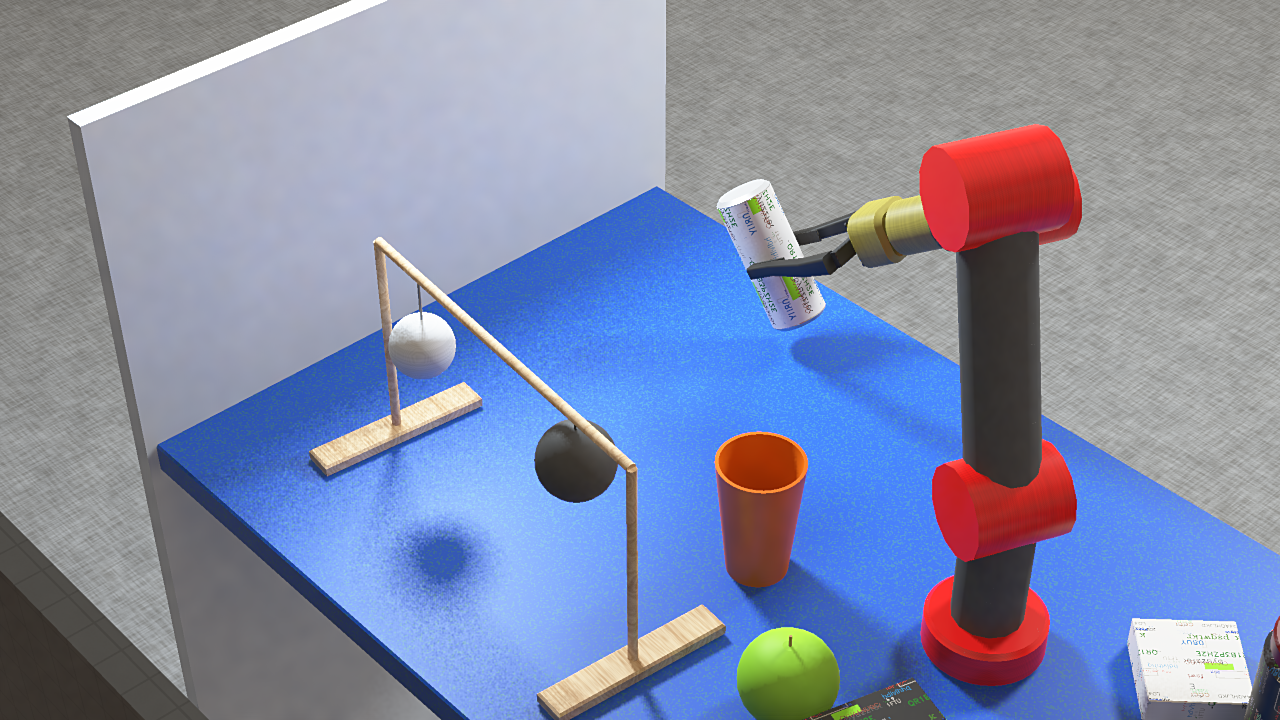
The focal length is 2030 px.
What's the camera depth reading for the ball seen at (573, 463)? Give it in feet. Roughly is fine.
5
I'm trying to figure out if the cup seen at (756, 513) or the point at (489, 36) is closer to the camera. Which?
cup seen at (756, 513)
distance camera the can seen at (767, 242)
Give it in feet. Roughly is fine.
6
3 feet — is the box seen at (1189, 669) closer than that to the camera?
no
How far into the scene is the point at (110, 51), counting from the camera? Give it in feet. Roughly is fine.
12
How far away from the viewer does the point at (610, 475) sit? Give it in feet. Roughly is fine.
5
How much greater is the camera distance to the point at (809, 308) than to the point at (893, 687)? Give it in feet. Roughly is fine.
1
